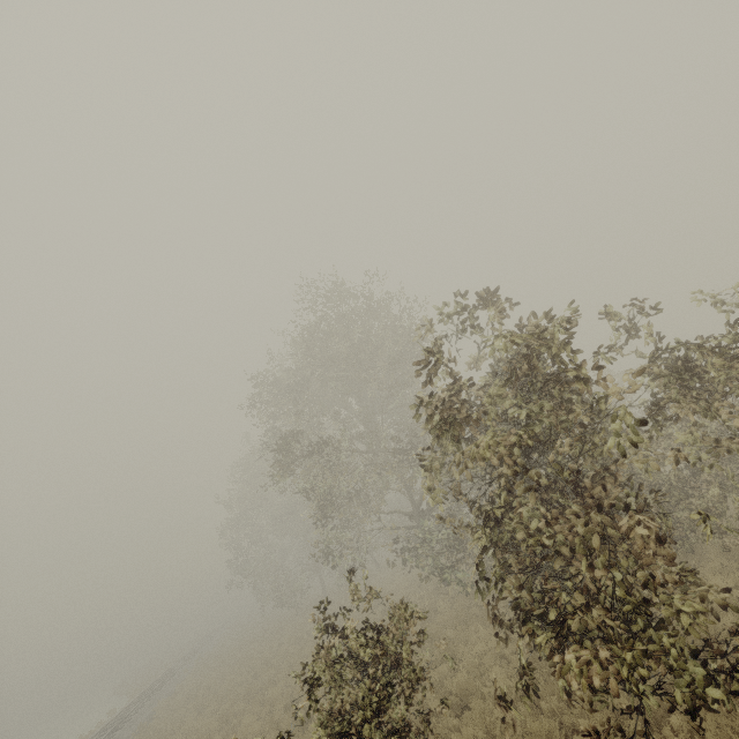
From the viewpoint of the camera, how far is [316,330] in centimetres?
1898

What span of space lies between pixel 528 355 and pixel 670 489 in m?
8.08

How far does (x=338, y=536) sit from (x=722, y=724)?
49.8ft

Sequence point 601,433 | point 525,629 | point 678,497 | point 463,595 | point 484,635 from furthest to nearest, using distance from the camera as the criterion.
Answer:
point 463,595, point 484,635, point 678,497, point 601,433, point 525,629

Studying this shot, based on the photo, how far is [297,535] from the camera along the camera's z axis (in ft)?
107

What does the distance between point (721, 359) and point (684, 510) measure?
649cm

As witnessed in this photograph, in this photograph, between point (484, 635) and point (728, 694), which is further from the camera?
point (484, 635)

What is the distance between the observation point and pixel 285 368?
23203 mm

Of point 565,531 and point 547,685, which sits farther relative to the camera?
point 547,685

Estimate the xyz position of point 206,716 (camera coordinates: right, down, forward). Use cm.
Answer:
(-779, 1655, 1762)

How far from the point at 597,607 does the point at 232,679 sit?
2469 cm

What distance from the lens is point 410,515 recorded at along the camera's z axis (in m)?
18.0

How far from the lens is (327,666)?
562 cm

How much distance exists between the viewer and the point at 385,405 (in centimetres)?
2430

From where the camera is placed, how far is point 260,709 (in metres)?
15.0

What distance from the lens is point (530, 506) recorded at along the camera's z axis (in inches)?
225

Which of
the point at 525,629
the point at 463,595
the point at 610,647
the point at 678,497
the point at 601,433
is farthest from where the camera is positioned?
the point at 463,595

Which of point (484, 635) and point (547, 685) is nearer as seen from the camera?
point (547, 685)

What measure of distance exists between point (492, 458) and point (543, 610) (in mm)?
2100

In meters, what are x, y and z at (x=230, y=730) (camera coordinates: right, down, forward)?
(-5.41, 14.04, 14.38)
